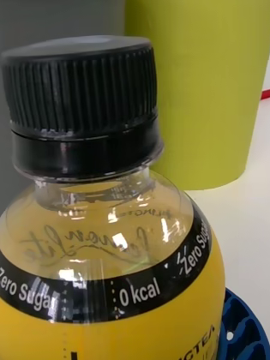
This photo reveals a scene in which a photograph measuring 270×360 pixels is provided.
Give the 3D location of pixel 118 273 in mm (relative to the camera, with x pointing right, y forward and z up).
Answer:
(-4, 78, -22)

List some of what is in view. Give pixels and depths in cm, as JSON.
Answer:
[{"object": "light green bin", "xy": [209, 71], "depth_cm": 33.1}, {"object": "yellow bottle", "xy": [102, 307], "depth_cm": 7.6}]

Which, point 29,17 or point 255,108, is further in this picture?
point 255,108

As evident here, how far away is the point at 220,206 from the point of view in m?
0.378

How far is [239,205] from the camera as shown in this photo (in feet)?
1.231

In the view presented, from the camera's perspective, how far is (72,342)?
0.250ft

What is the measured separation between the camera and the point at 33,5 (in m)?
0.188

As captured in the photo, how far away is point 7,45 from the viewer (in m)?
0.196

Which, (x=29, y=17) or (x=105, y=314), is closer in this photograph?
(x=105, y=314)

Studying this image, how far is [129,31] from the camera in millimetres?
331

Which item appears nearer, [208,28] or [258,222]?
[208,28]

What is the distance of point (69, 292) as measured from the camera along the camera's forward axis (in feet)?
0.253

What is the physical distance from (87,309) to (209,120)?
313 mm

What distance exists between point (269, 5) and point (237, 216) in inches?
8.10

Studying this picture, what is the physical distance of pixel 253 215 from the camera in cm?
35.8

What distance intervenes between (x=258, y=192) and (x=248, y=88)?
0.119m

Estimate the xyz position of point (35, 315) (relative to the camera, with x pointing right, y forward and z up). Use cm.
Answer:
(-2.3, 7.8, -3.2)

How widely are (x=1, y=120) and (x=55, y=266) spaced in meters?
0.173
